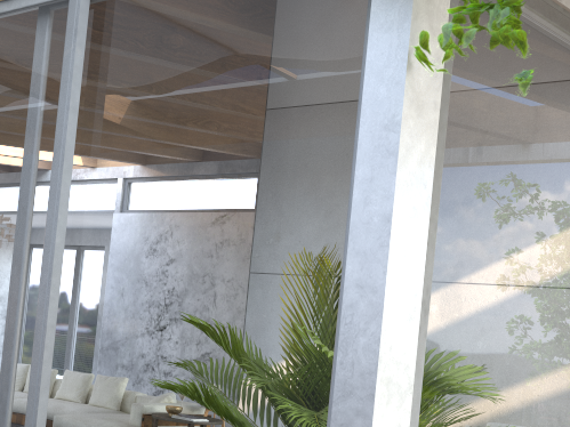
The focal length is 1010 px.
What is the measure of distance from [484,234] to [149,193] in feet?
4.10

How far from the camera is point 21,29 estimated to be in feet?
14.5

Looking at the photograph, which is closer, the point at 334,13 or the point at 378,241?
the point at 378,241

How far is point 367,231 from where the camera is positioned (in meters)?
3.10

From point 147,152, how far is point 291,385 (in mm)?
1147

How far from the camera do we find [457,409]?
348 centimetres

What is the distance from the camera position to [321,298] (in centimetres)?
329

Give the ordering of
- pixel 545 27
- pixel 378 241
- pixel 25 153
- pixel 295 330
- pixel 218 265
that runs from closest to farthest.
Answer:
pixel 378 241
pixel 295 330
pixel 218 265
pixel 545 27
pixel 25 153

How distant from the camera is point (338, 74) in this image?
11.1ft

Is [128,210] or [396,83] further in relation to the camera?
[128,210]

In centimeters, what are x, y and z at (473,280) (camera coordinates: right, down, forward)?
(64, 23, 355)

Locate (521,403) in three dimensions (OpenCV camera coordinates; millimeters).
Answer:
(880, 712, 3841)

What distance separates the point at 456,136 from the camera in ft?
11.3

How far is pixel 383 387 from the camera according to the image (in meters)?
3.03

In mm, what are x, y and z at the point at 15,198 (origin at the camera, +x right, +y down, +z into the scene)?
(-1155, -69, 4280)

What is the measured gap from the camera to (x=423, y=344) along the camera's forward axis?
3226mm

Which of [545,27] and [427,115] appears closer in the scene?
[427,115]

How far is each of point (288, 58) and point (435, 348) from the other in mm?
1099

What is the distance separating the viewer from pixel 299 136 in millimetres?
3451

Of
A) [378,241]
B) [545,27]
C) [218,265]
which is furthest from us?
[545,27]

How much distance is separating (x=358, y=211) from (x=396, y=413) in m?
0.63

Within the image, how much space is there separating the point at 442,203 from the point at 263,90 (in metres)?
0.74

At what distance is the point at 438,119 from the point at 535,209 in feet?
2.76
